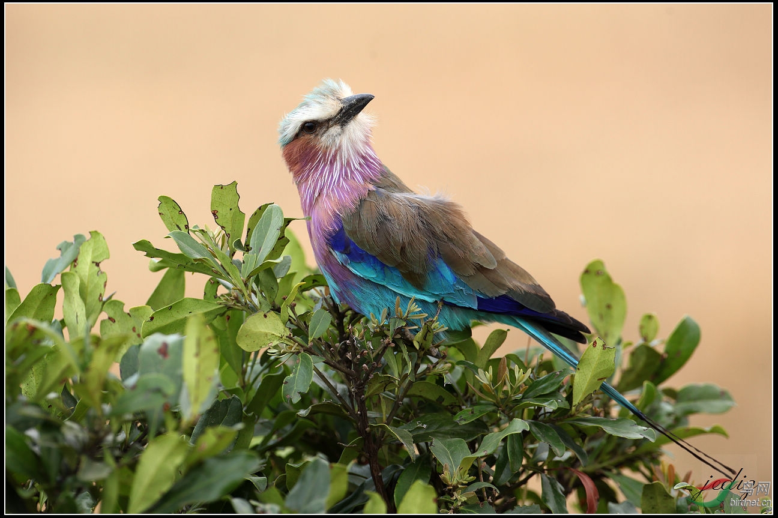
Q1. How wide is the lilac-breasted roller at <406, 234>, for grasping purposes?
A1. 8.5cm

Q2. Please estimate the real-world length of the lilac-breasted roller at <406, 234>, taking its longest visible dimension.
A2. 34.0cm

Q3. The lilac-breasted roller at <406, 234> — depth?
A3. 53.1cm

